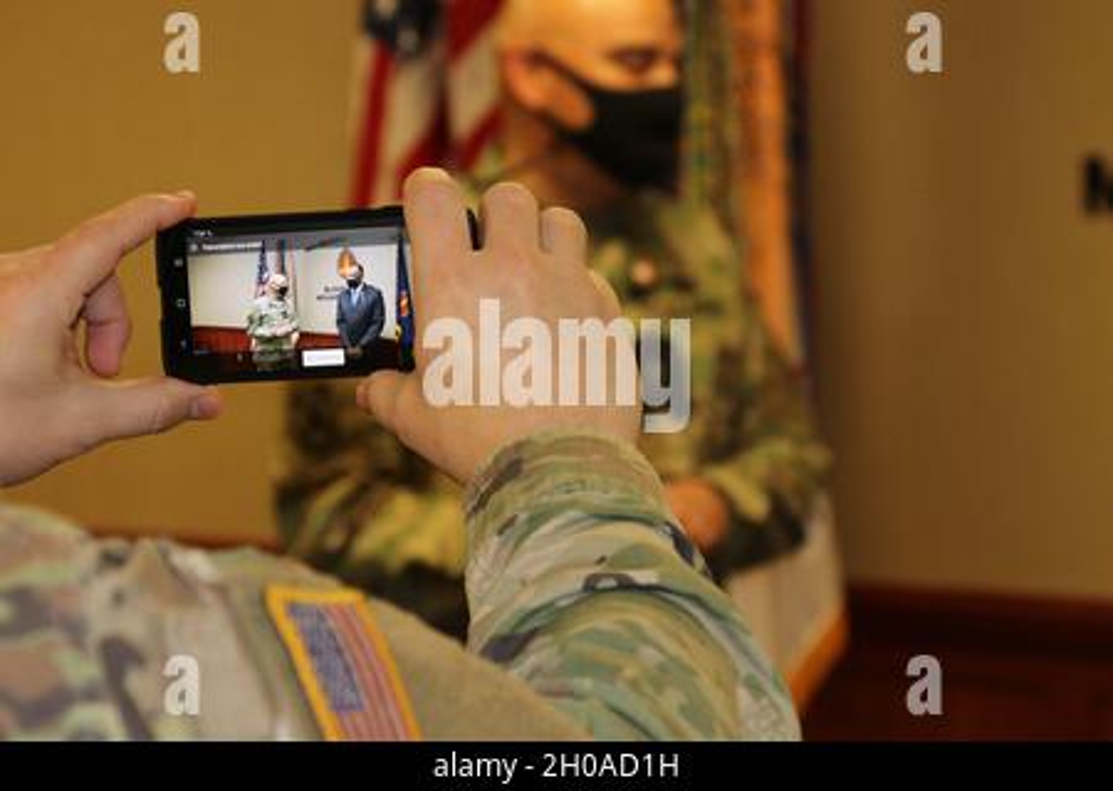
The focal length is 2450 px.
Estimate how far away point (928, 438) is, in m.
3.570
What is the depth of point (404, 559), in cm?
231.0
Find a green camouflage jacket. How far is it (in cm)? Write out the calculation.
Position in the image: (723, 433)
Opposite edges: (283, 532), (777, 354)
Size in the image = sqrt((777 - 283)^2 + (532 - 354)^2) = 525 px
Actual size ≈ 53.0 cm
Distance from the camera = focal length * actual size / size in the image = 2450 * 53.0 / 525 = 247.3 cm
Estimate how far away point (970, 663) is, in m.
3.599
